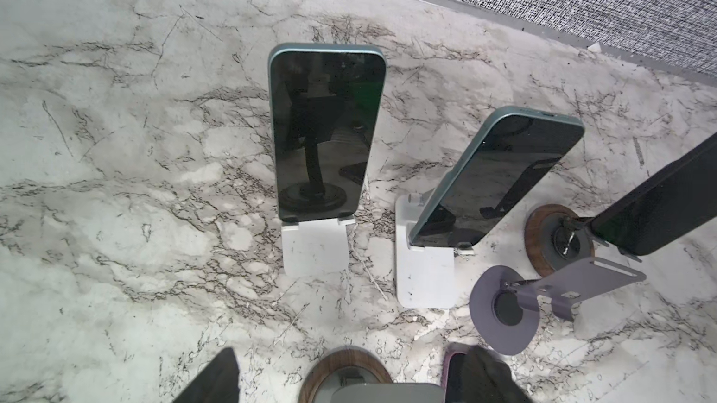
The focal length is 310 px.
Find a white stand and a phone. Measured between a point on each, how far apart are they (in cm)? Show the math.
White stand: pixel (314, 241), depth ≈ 30.9 cm
Phone: pixel (523, 139), depth ≈ 19.8 cm
Difference across the image ≈ 16.6 cm
Depth difference = 30.9 - 19.8 = 11.1 cm
Total distance = sqrt(difference across the image^2 + depth difference^2) = sqrt(16.6^2 + 11.1^2) = 20.0 cm
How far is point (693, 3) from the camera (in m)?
0.435
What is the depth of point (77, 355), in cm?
25.4
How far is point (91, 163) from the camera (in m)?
0.292
